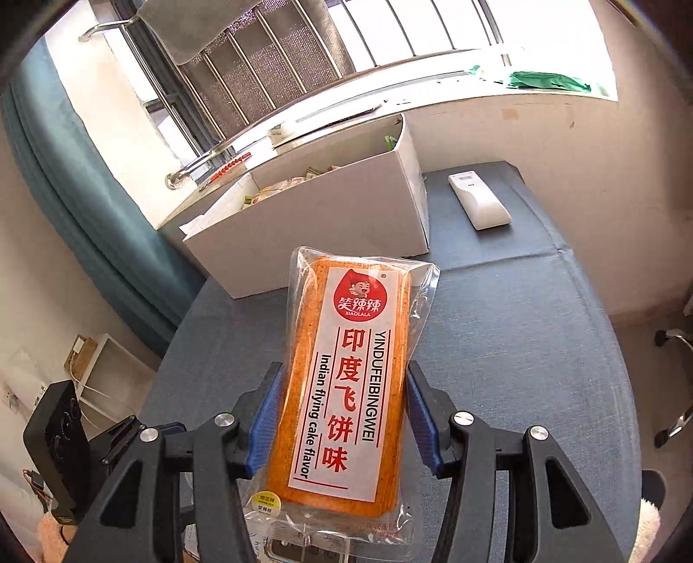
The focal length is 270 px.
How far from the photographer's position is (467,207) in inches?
11.18

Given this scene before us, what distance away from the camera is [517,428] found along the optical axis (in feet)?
0.43

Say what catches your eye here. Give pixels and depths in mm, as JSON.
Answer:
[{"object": "blue mat", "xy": [520, 347], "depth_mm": 165}]

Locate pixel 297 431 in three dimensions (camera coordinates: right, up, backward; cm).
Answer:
(-1.8, -5.3, -9.7)

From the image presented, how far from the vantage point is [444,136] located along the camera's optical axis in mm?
360

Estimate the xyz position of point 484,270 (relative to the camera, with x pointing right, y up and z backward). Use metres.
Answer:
(0.136, 0.028, -0.228)

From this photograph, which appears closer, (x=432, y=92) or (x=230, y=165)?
(x=432, y=92)

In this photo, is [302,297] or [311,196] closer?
[302,297]

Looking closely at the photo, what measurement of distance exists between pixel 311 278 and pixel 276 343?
0.16m

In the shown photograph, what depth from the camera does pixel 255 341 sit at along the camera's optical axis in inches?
11.61

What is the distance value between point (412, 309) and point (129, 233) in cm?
72.6

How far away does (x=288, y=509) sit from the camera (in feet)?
0.27

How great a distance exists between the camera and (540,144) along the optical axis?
0.31 m

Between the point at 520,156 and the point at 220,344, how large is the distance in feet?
1.85

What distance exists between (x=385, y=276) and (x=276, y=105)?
92.6 centimetres

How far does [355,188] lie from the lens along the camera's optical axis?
22.5 centimetres

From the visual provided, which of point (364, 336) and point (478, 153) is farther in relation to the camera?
point (478, 153)

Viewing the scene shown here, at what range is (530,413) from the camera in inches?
5.20
